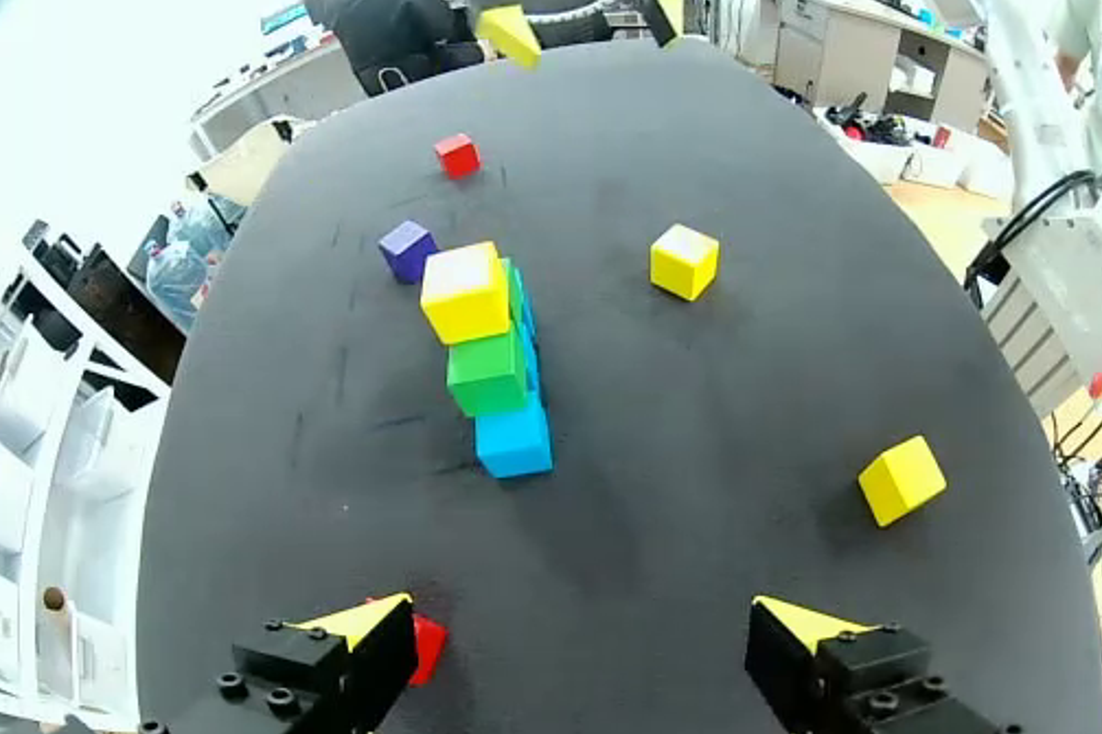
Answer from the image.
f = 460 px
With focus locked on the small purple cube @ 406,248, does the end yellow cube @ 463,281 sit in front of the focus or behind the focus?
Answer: in front of the focus
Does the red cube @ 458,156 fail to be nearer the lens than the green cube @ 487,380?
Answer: yes
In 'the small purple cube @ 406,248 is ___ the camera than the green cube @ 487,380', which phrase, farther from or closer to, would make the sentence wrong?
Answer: closer to
